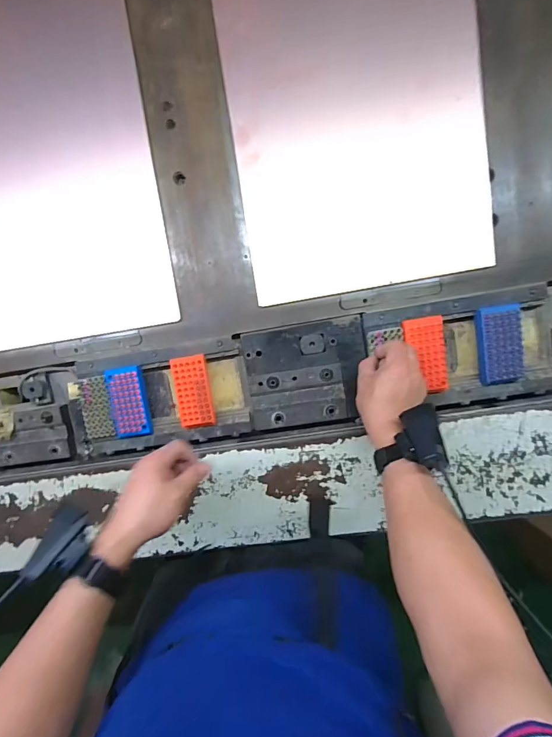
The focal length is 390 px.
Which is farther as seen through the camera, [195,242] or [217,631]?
[195,242]

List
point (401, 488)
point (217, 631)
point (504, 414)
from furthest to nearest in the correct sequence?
point (504, 414), point (401, 488), point (217, 631)

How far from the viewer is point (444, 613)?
1.148 feet

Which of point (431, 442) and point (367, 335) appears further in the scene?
point (367, 335)

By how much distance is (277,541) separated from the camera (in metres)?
0.591

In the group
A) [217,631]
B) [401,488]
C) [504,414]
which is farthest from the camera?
[504,414]

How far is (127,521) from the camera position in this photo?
38.4 centimetres

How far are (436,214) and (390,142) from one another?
0.127 meters

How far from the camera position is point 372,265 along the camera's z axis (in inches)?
23.99

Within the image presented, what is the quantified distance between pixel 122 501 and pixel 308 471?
0.282 meters

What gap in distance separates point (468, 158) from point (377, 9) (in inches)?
9.70

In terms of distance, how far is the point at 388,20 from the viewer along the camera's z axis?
59.2 cm

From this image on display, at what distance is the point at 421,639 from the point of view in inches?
14.14

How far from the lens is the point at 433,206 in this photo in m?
0.601

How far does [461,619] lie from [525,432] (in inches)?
13.00

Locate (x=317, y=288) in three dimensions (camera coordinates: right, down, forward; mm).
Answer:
(61, -121, 614)

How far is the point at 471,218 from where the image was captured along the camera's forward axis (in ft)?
1.957

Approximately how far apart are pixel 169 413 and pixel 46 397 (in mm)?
213

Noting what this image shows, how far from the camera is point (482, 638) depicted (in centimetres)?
32.1

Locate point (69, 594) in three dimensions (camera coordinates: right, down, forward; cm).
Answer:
(-19.1, 20.9, 33.3)

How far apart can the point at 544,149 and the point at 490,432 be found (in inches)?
15.90

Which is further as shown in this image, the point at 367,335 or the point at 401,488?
the point at 367,335

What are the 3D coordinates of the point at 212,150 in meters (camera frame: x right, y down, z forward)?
(-0.098, -0.322, 0.591)
